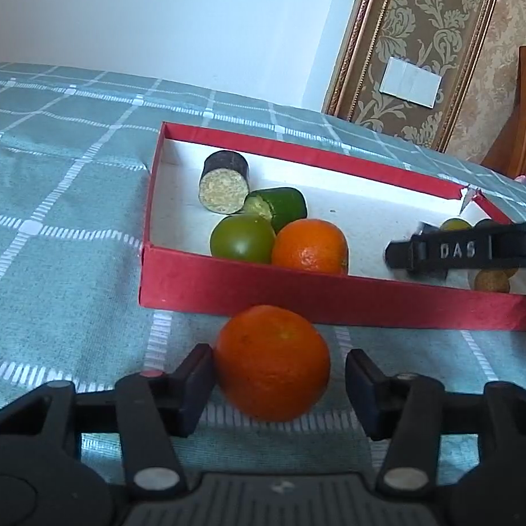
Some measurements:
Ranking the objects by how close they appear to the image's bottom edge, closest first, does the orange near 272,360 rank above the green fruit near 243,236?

Yes

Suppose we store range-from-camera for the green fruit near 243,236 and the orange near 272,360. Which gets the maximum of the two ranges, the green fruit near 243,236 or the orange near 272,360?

The green fruit

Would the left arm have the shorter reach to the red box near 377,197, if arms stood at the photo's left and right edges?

No

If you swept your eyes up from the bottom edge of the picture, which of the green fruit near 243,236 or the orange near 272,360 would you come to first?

The orange

